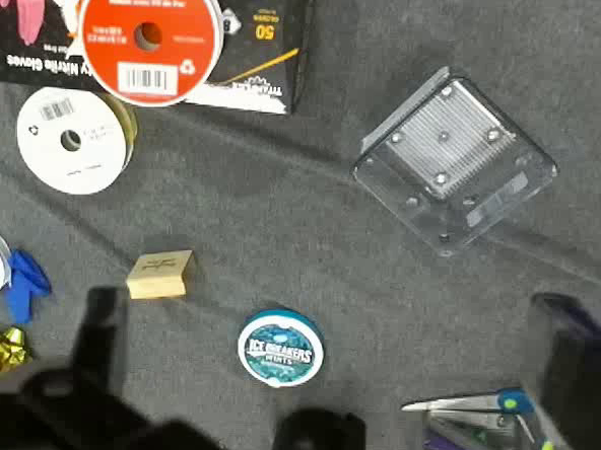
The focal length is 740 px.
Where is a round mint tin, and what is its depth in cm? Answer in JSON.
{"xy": [278, 347], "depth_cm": 69.0}
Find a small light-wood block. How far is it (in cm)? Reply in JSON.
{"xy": [156, 281], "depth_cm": 64.9}
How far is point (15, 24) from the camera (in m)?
0.573
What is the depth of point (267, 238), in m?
0.665
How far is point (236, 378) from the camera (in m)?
0.742
